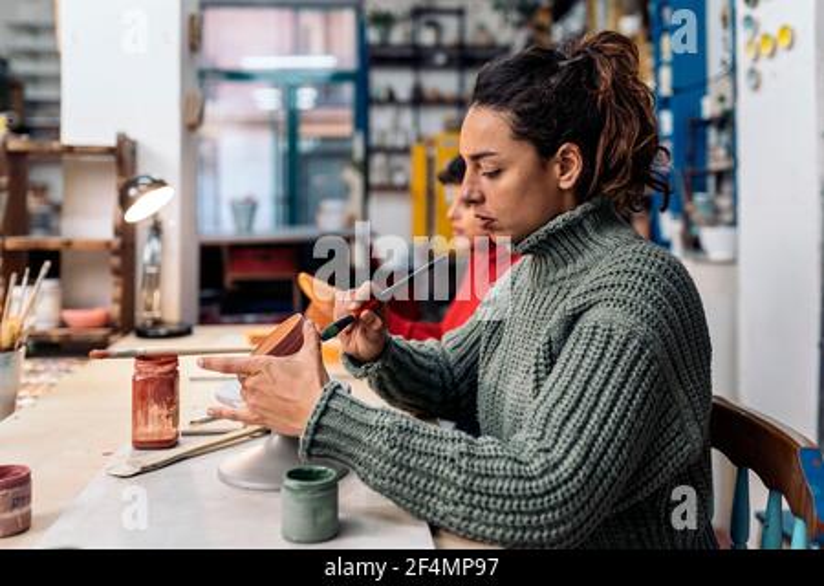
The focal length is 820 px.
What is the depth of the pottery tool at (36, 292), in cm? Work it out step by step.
Opposite edges: (47, 260), (23, 324)
Physical size parallel to the image plane ≈ 12.8 cm
Size in pixels = √((47 - 23)² + (324 - 260)²) = 68 px
Depth = focal length · physical size / size in pixels = 820 · 12.8 / 68 = 154.4 cm
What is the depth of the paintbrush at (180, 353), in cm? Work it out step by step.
Opposite edges: (88, 354), (252, 351)
Physical size parallel to the image plane ≈ 26.5 cm
Size in pixels = √((252 - 88)² + (354 - 351)²) = 164 px
Depth = focal length · physical size / size in pixels = 820 · 26.5 / 164 = 132.5 cm
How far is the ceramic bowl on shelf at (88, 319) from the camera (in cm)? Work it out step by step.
Opposite edges: (61, 319), (110, 317)
Physical size parallel to the image plane ≈ 13.5 cm
Size in pixels = √((110 - 61)² + (319 - 317)²) = 49 px
Depth = focal length · physical size / size in pixels = 820 · 13.5 / 49 = 225.9 cm
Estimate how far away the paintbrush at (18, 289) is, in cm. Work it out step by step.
Opposite edges: (25, 268), (20, 315)
Physical size parallel to the image plane ≈ 9.0 cm
Size in pixels = √((25 - 20)² + (315 - 268)²) = 47 px
Depth = focal length · physical size / size in pixels = 820 · 9.0 / 47 = 157.0 cm
